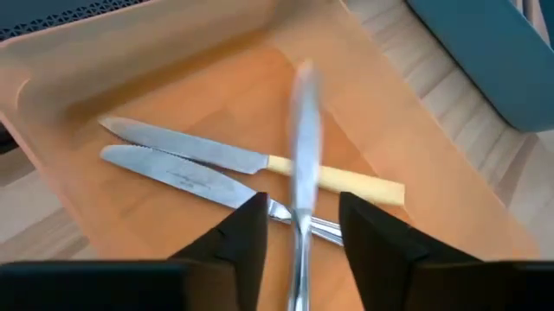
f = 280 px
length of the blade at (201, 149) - 10.4 cm.
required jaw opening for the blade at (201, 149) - 1.5 cm.
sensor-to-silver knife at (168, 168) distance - 16.8 cm.
